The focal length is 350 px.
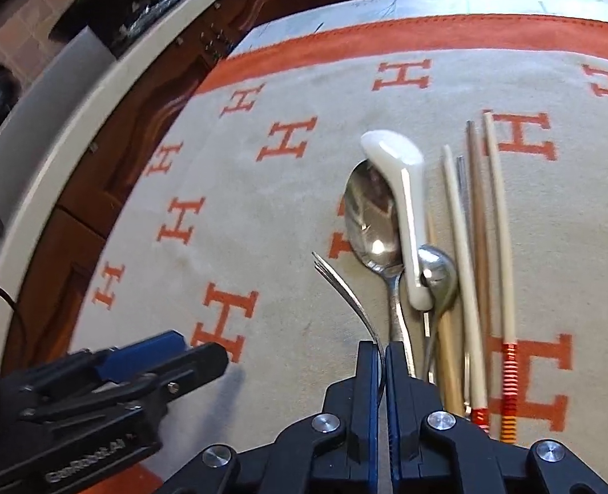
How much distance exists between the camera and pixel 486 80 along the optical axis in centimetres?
21.7

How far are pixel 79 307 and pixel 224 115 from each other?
0.332 metres

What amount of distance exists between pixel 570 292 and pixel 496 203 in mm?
62

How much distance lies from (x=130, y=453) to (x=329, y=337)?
0.379ft

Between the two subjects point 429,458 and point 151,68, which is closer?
point 429,458

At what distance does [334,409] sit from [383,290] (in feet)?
0.326

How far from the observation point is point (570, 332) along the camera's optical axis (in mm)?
122

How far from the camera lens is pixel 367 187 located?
18.6 centimetres

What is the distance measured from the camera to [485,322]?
14.0 centimetres

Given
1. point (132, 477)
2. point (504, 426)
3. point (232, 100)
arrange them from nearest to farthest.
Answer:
1. point (504, 426)
2. point (132, 477)
3. point (232, 100)

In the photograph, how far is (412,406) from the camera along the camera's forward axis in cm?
8.0

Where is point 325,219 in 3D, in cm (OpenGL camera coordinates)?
(1.3, 1.7, -21.8)

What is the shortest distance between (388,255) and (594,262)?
0.355 feet

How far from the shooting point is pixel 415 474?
6.1cm

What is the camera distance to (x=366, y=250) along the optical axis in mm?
180

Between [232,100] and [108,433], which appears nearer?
[108,433]

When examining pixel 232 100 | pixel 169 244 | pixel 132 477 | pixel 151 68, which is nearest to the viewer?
pixel 132 477

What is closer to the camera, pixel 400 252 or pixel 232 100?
pixel 400 252

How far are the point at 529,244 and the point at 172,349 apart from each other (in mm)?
211

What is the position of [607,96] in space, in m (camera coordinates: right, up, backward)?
(0.208, 0.116, -0.163)

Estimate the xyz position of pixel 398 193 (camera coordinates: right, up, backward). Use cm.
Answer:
(4.8, 2.8, -17.4)

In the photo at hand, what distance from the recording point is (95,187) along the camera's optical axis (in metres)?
0.438

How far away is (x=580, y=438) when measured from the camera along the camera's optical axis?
97 millimetres
